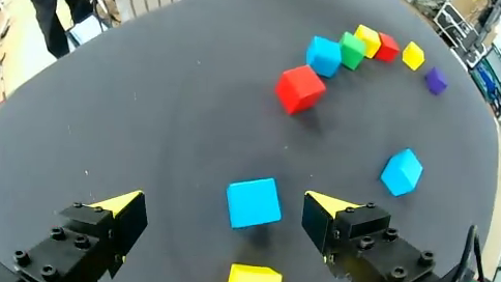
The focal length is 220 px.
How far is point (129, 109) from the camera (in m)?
0.19
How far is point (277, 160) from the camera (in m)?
0.18
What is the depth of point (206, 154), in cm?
17.5
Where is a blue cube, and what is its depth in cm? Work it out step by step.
Pixel: (255, 202)
Edge pixels: (227, 206), (279, 199)
Span in the image = √((279 − 227)² + (206 − 199)²) = 52 px
Actual span ≈ 3.3 cm
Depth = focal length × actual span / span in the image = 220 × 3.3 / 52 = 14.0 cm
